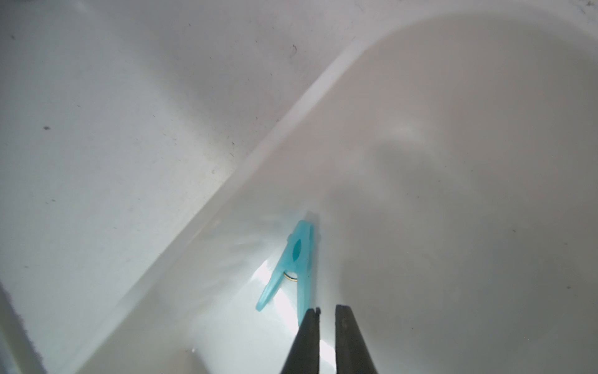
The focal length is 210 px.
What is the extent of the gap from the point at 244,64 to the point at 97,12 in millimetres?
137

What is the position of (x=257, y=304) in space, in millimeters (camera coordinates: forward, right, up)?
(129, -30, -65)

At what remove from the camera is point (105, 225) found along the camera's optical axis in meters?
0.15

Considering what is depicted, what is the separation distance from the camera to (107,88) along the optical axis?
0.16 metres

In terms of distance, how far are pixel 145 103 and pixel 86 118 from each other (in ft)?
0.17

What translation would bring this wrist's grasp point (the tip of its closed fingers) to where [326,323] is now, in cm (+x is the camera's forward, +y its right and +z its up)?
(3.0, 0.7, -2.2)

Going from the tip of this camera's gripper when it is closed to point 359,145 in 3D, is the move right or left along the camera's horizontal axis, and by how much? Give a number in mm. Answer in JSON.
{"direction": "right", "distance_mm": 29}

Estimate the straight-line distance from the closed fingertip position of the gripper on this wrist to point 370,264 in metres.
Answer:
0.05

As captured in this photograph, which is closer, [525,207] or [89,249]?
[525,207]

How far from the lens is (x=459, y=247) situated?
0.12m

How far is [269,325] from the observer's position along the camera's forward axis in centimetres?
12.9

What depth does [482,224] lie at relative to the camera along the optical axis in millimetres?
118

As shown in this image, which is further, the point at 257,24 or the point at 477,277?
the point at 257,24

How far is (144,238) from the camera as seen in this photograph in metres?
0.15

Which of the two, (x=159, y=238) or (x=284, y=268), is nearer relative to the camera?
(x=284, y=268)

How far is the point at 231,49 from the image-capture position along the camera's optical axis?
151 millimetres

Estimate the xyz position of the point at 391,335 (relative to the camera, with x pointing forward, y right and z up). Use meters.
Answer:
(0.120, 0.049, -0.077)

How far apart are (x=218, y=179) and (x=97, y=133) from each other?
0.11m

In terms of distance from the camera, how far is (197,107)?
15.0 cm

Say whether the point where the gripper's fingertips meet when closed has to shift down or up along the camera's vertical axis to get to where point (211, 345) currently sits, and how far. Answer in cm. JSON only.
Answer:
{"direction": "down", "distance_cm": 4.1}

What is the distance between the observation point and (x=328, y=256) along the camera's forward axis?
127 mm

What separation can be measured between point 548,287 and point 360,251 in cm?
9.8

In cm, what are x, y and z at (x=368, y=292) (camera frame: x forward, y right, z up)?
(12.4, 3.7, -5.5)

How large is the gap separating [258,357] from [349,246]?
86 millimetres

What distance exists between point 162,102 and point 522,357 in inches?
10.54
